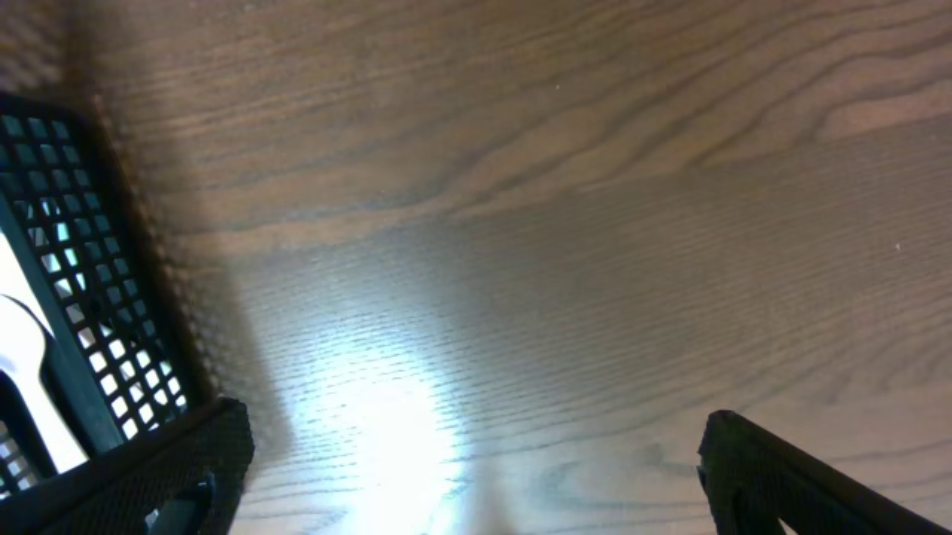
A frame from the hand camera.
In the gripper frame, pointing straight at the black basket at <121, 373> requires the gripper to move down.
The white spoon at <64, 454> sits 29.8cm from the camera.
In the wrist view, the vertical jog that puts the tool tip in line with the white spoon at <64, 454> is 15.9cm down.
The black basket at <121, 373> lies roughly 23.3cm from the fingertips.
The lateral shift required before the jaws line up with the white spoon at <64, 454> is 25.4cm to the left.
